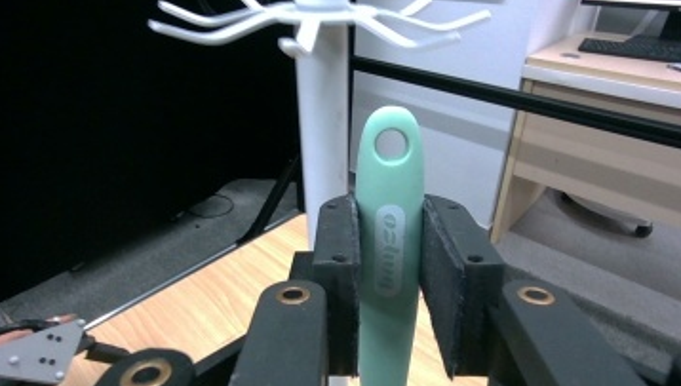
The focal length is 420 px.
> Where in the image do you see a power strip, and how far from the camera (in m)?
The camera can't see the power strip from here.
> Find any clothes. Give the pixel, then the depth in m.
I can't tell, because I don't see any clothes.
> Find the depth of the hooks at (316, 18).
0.13m
